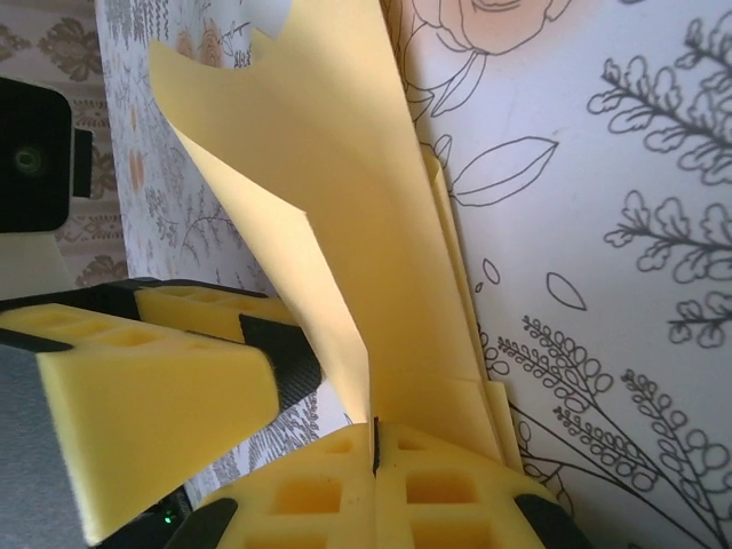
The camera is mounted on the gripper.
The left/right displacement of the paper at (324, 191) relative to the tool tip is 0.010 meters left.
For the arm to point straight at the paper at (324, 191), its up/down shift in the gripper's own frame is 0.048 meters up.
